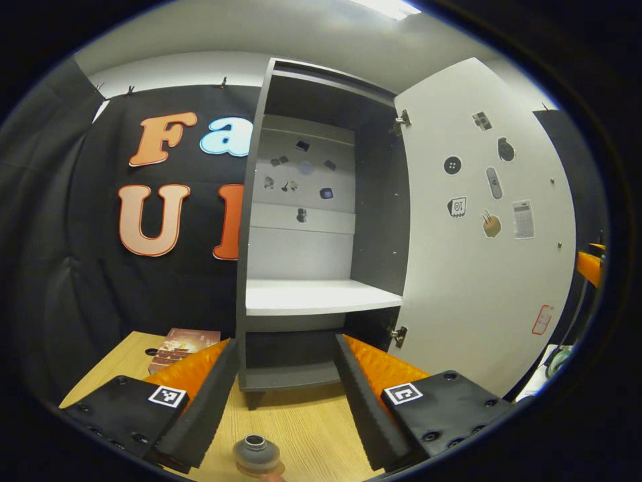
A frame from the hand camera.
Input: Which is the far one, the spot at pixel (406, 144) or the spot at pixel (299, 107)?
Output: spot at pixel (299, 107)
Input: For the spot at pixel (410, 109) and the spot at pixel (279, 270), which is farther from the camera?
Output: spot at pixel (279, 270)
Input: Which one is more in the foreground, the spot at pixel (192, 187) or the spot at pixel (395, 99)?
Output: spot at pixel (395, 99)
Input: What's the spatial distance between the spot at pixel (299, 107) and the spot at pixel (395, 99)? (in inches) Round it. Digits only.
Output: 12
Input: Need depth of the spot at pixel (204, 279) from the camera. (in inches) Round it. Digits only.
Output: 26
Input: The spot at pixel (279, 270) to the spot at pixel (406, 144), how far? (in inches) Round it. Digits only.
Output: 21
